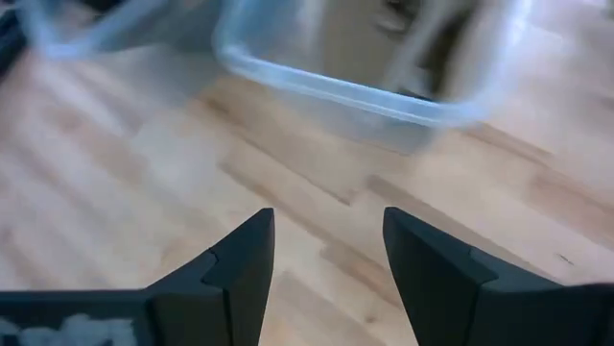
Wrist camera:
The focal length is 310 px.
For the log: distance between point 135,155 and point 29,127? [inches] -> 8.1 inches.
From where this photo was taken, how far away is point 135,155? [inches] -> 15.8 inches.
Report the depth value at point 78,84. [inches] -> 18.0 inches.
